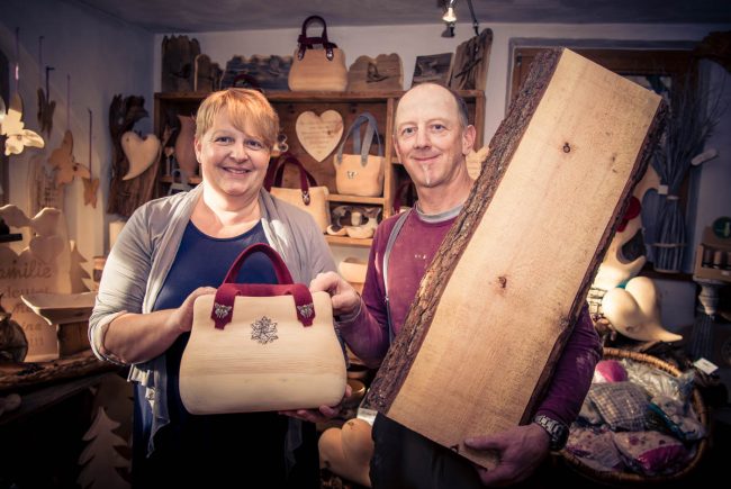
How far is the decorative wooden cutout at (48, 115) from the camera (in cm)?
298.4
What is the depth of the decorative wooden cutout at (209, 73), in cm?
385.7
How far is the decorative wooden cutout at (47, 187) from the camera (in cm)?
299.6
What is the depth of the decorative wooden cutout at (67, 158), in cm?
314.8
